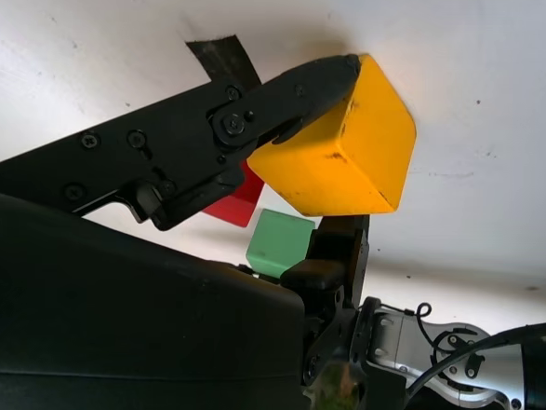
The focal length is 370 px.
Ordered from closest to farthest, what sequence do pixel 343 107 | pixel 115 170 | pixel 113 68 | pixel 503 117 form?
pixel 115 170
pixel 343 107
pixel 503 117
pixel 113 68

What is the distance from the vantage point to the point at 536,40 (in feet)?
0.38

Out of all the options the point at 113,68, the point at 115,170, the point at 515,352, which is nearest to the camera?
the point at 115,170

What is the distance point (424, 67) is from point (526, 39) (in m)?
0.03

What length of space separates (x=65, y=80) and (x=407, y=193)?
23.5cm

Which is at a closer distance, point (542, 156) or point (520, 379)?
point (542, 156)

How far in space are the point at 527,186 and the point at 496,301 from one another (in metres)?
0.20

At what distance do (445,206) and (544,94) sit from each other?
100mm

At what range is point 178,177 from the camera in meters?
0.09

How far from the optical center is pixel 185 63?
7.35 inches

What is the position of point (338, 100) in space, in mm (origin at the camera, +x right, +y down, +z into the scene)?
(21, -33, 115)

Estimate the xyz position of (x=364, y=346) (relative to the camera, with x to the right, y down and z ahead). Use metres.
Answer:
(0.074, 0.115, 0.298)

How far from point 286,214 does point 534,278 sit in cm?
19.4

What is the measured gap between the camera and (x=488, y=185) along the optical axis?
0.626 ft

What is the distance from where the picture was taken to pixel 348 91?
0.391 feet

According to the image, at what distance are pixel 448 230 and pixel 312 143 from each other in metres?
0.17

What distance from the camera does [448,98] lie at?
149 millimetres

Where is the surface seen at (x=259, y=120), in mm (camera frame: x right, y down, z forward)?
(-4, -22, 95)

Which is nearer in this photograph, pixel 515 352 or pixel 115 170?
pixel 115 170

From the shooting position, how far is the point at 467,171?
0.19 meters

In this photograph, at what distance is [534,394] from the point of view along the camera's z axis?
229 mm

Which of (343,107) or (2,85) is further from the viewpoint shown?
(2,85)

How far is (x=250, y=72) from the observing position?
0.567ft
